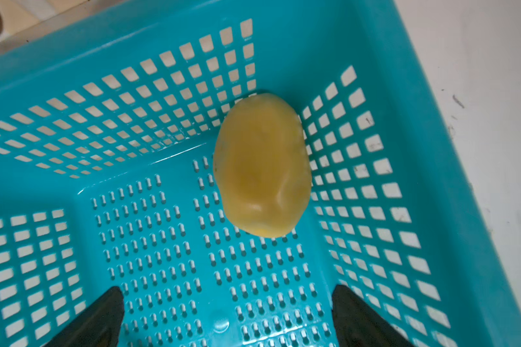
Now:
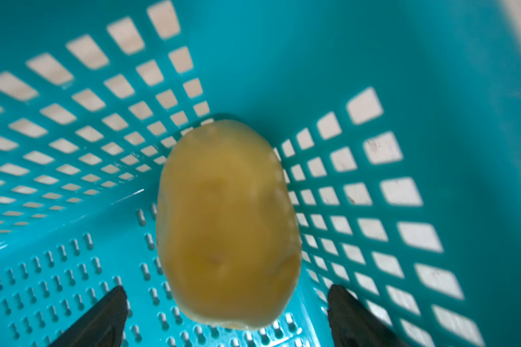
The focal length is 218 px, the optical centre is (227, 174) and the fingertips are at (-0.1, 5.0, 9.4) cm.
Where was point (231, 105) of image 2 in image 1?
[270, 83]
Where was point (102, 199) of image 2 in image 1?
[164, 152]
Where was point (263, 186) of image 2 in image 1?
[289, 135]
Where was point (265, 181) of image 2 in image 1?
[290, 132]
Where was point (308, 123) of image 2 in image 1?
[320, 91]
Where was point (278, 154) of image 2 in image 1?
[300, 119]
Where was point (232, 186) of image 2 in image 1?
[269, 132]
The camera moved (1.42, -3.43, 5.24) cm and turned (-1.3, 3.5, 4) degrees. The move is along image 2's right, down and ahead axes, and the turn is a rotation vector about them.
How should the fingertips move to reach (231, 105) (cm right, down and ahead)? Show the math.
Match in image 1: (270, 83)
Lens distortion: small, but non-square pixels can throw off triangulation
Depth by eye: about 9.8 cm
Right of the camera: about 0.2 cm
Down from the camera: about -2.9 cm
Offset = (right, down, depth) - fingertips = (0.2, -2.9, 9.8) - (-0.1, 5.0, 9.4) = (0.3, -7.9, 0.4) cm
Between the fingers? no
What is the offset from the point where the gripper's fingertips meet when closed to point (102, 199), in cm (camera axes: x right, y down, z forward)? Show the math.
Match in image 1: (164, 152)
Lens distortion: small
Corrected for the turn = (164, 152) rotated by (1.3, -3.5, -4) degrees = (148, 152)
Shift in y = 152 - 199 = -47 px
Pixels from centre = 152 - 174 = -22 px
Depth = (focal length * move down - pixels from centre * move ahead) / shift = (218 * (-3.43) - (-22) * 5.24) / (-47) = (-747.74 - (-115.28)) / (-47) = -632.46 / (-47) = 13.5 cm
Right of the camera = (x - centre x) * depth / focal length = (102 - 227) * 13.5 / 218 = -7.7 cm
Down from the camera = (y - centre y) * depth / focal length = (199 - 174) * 13.5 / 218 = 1.5 cm
Offset = (right, down, depth) - fingertips = (-7.7, 1.5, 13.5) - (-0.1, 5.0, 9.4) = (-7.6, -3.5, 4.1) cm
Between the fingers? no
